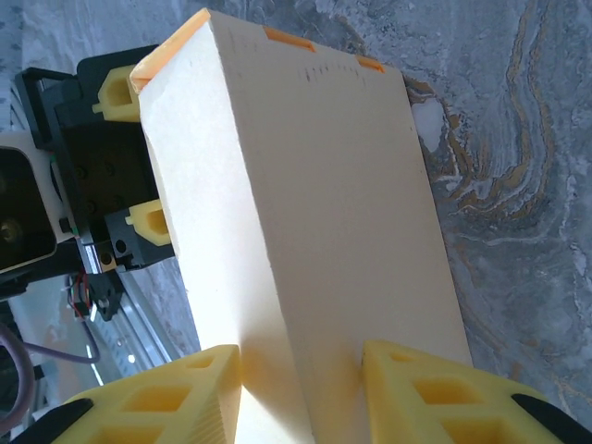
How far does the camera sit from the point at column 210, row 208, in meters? Roughly 0.090 m
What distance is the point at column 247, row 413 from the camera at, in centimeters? Roughly 9.4 cm
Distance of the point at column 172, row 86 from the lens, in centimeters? Roughly 9.2 cm
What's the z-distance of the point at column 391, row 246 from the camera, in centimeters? Roughly 11.9 cm
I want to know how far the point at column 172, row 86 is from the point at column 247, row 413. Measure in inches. Roughly 3.4 in
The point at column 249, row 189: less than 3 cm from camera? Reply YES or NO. NO
